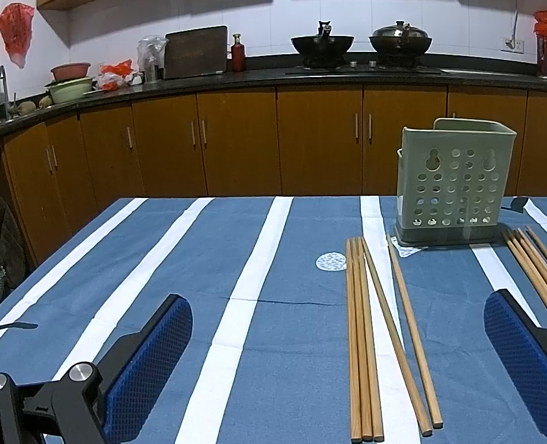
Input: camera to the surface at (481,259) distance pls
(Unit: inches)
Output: 13.9 inches
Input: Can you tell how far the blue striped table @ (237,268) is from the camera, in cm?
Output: 39.6 centimeters
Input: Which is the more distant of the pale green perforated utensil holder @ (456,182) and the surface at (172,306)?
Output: the pale green perforated utensil holder @ (456,182)
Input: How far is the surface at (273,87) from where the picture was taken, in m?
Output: 1.473 meters
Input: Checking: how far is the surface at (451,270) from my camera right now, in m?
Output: 0.346 meters
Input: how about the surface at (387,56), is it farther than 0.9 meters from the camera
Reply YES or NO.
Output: YES
